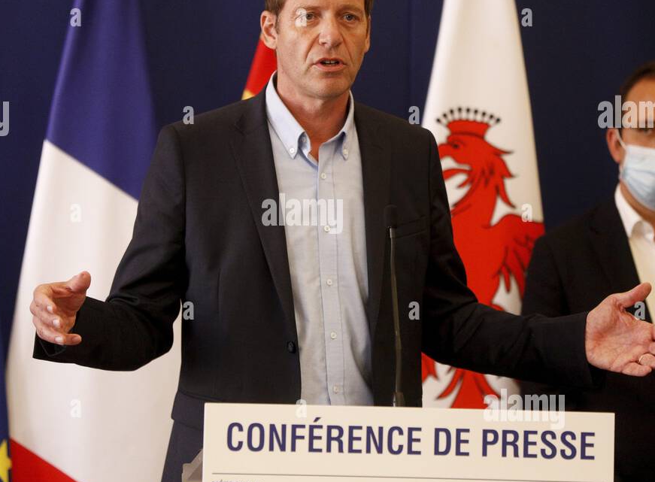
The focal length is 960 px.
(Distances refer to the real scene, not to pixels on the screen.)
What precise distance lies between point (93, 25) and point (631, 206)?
1.91 metres

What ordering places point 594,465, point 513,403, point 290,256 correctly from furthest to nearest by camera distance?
1. point 513,403
2. point 290,256
3. point 594,465

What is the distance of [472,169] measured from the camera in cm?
332

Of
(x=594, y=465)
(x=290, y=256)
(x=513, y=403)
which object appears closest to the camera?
(x=594, y=465)

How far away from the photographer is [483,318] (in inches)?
83.1

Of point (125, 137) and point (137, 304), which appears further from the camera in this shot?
point (125, 137)

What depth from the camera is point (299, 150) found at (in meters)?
2.13

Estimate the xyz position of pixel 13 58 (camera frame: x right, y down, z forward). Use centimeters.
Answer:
(-116, -68, 354)

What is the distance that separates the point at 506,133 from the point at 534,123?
398 millimetres

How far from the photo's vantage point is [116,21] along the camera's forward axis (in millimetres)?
3311

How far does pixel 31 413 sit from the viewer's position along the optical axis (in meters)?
3.12

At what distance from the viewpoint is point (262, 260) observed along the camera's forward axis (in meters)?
1.95

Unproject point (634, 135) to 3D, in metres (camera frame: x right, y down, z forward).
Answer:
(1.02, -0.35, 3.23)

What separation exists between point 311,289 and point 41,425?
5.07 ft

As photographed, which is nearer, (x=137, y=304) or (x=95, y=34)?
(x=137, y=304)

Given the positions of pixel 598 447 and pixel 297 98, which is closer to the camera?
pixel 598 447

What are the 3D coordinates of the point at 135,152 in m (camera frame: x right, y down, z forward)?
(-0.65, -0.30, 3.27)

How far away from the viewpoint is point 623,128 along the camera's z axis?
3273 millimetres

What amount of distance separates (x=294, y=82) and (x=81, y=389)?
4.82 feet

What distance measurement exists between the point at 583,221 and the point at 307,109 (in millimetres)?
1335

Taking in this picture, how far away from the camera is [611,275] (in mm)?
3004

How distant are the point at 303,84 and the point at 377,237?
399 millimetres

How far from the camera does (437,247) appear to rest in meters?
2.17
